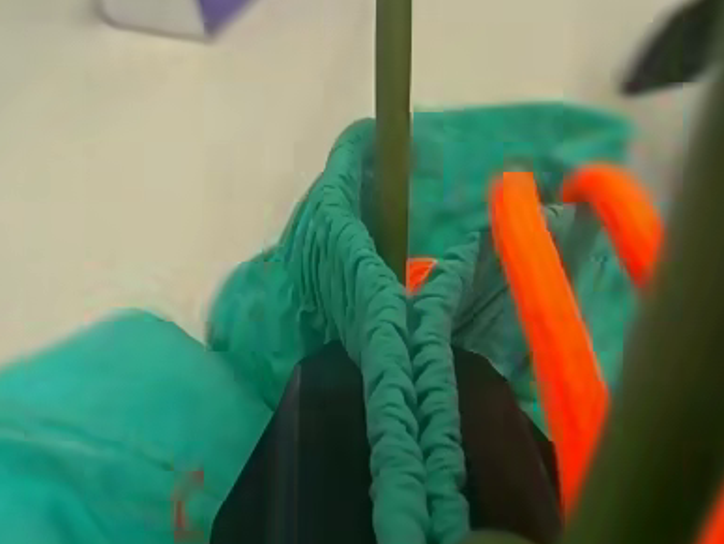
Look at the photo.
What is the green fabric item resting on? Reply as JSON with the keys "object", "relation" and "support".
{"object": "green fabric item", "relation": "on", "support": "pale surface"}
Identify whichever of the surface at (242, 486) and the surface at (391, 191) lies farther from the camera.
surface at (391, 191)
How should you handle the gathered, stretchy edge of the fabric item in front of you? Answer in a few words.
Grip it gently and avoid overstretching.
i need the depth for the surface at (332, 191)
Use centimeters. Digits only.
9.7
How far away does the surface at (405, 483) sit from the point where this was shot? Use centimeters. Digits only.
5.9
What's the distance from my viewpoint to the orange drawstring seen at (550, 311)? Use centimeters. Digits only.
6.2
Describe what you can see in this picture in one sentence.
A teal-green garment with a gathered elastic edge and bright orange cords lies on a pale surface, with dark gripper parts at the bottom and olive-green rod-like shapes in front of it.
